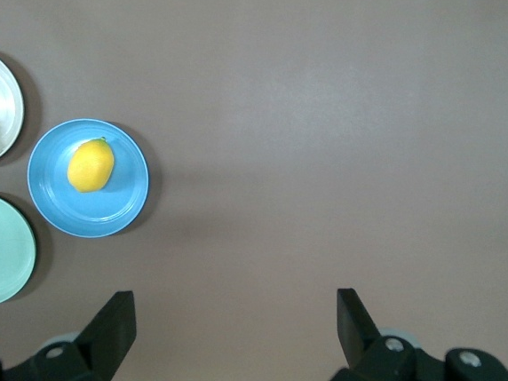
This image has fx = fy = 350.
### The blue plate at (96,214): how wide?
Options: 10.3 centimeters | 5.4 centimeters | 19.6 centimeters
19.6 centimeters

### What's the distance to the pale mint-green plate at (3,239) from the camera position?
Options: 58.2 centimeters | 89.3 centimeters | 136.9 centimeters | 210.0 centimeters
58.2 centimeters

### I'm wondering how far the pale mint-green plate at (3,239) is from the lemon at (91,165).
Options: 14.1 centimeters | 22.5 centimeters | 8.9 centimeters | 5.6 centimeters
22.5 centimeters

